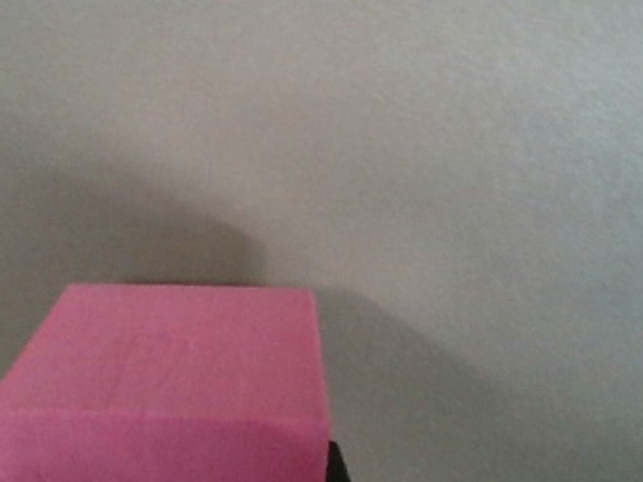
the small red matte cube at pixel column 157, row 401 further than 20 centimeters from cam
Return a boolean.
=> false
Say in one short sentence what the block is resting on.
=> The block is resting on a plain greyish surface.
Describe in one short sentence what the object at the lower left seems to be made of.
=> It seems to be made of a matte material such as foam or painted wood.
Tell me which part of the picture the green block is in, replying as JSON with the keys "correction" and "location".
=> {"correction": "The block is pink, not green.", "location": "bottom left"}
